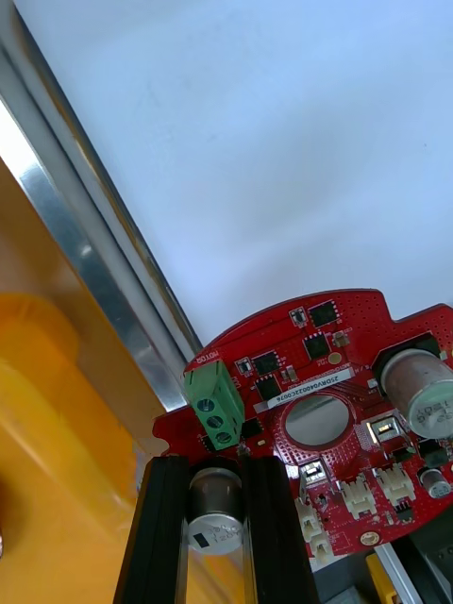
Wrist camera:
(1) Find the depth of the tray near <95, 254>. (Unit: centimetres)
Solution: 13.8
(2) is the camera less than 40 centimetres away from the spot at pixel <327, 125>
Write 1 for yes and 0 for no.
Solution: 1
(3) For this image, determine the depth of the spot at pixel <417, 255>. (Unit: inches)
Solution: 7.5
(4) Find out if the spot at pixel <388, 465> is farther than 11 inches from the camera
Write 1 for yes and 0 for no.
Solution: 0
